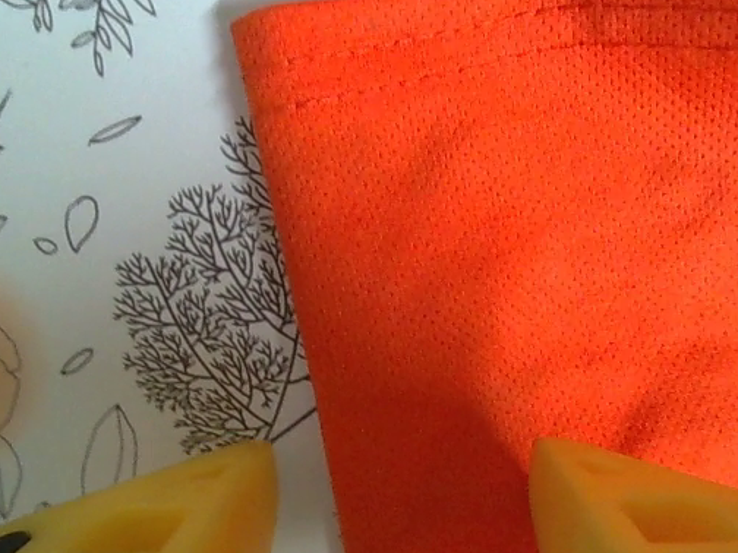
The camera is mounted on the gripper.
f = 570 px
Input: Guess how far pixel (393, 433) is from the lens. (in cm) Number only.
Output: 9.6
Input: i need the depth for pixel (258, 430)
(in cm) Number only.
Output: 9.7
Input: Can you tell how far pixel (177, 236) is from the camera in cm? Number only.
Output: 9.1
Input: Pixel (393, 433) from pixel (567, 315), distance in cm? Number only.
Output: 3.5
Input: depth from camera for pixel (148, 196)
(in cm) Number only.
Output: 9.0
